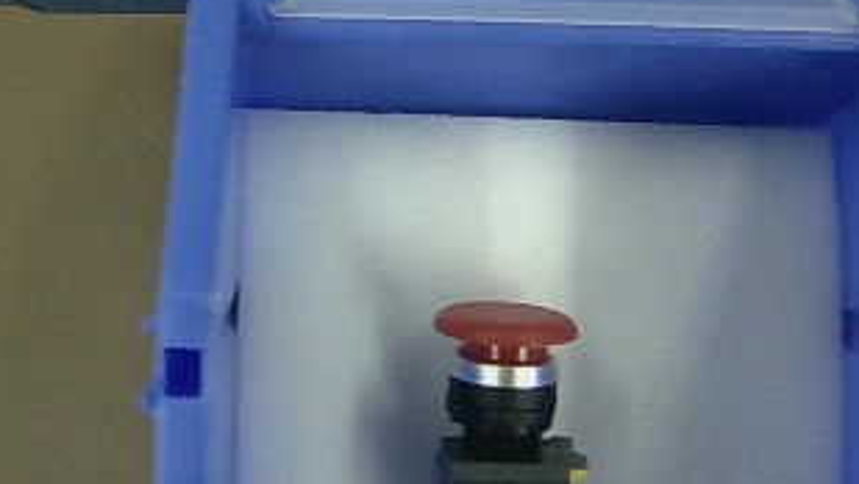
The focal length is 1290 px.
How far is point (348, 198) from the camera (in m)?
0.38
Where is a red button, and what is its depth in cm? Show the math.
Pixel: (496, 332)
Endpoints: (440, 332), (576, 332)
Apparent size = 576 - 440 = 136 px
True size ≈ 3.6 cm
Distance from the camera = focal length * true size / apparent size = 1290 * 3.6 / 136 = 34.1 cm
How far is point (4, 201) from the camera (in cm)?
40.8
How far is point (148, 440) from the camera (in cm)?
40.3
